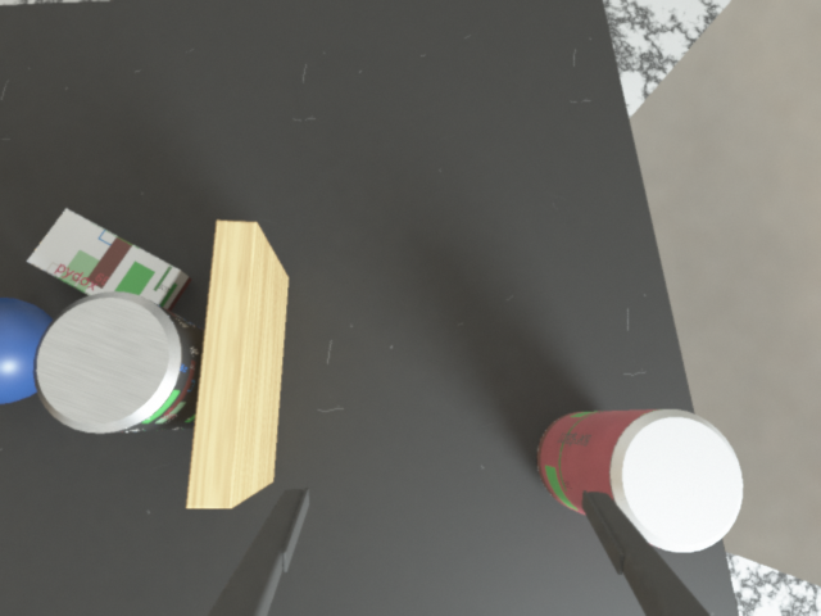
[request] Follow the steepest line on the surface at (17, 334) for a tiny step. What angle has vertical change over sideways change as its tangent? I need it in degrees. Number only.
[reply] 48
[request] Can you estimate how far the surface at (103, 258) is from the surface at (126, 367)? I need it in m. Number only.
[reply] 0.14
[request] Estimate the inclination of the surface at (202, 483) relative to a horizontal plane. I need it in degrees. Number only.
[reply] 0
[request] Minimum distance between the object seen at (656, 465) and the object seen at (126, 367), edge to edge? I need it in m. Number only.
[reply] 0.21
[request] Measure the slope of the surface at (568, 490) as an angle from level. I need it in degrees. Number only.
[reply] 90
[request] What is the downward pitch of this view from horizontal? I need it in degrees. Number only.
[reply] 77
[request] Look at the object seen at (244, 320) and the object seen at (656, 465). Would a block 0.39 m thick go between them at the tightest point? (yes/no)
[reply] no
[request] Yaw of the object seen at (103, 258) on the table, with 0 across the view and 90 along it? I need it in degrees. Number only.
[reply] 28
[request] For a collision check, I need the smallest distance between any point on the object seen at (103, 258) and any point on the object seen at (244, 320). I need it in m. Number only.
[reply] 0.05
